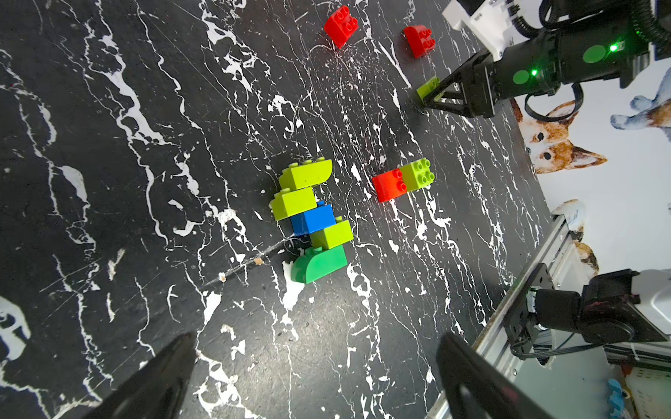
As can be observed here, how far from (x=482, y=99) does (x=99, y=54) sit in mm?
390

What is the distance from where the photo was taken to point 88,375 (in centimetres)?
15.3

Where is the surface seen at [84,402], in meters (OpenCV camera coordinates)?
(-0.160, 0.115, 0.150)

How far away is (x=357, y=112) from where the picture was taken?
32.2 centimetres

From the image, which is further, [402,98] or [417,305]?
[402,98]

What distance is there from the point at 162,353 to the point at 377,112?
332 millimetres

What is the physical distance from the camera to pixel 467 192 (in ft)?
1.424

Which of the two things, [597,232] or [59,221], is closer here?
[59,221]

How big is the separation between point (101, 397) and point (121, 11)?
0.270 m

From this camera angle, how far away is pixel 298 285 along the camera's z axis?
0.243 metres

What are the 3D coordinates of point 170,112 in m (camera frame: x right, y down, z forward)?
(-0.139, -0.076, 0.200)

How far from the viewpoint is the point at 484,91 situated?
0.316 meters

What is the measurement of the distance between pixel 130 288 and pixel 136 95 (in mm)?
140

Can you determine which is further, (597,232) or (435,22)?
(597,232)

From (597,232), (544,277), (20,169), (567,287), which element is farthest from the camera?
(597,232)

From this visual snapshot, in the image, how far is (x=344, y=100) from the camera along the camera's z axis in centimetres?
31.1

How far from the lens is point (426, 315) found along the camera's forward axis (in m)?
0.336

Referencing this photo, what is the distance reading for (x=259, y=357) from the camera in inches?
8.41

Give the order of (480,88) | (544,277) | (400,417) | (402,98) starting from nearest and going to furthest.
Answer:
(400,417) → (480,88) → (402,98) → (544,277)

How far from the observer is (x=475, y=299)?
402 mm

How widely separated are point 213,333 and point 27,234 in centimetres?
13.5

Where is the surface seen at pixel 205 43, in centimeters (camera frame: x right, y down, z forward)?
(-12.3, -14.6, 22.5)

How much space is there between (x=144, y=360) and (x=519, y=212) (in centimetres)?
62.4
